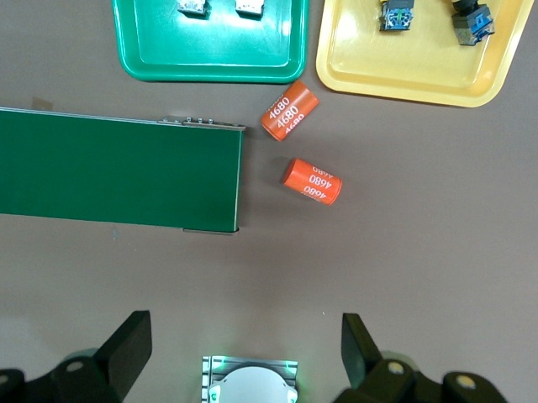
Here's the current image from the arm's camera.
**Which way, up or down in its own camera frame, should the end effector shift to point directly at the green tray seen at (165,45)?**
Up.

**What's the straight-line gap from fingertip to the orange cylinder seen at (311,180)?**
34.7 cm.

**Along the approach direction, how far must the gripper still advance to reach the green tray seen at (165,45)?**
32.0 cm.

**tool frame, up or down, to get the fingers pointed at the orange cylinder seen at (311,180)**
Up.

